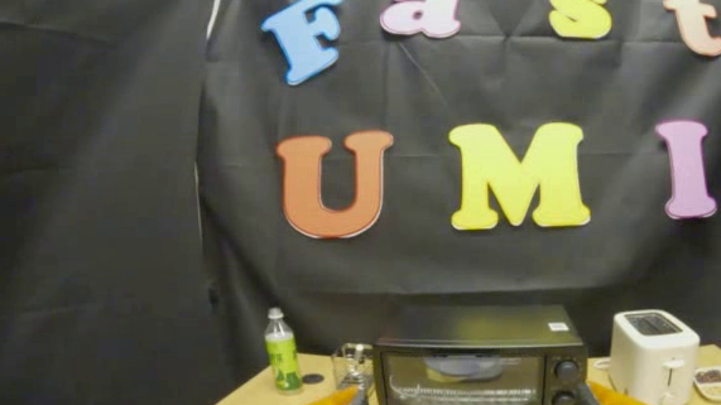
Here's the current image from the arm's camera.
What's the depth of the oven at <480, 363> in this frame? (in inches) 22.3 inches
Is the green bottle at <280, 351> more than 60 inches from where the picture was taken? No
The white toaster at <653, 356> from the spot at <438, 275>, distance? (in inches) 22.8 inches
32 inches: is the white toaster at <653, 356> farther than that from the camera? No
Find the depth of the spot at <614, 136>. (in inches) 35.7 inches
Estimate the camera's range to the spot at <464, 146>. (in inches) 40.2 inches
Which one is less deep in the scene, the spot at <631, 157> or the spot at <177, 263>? The spot at <631, 157>
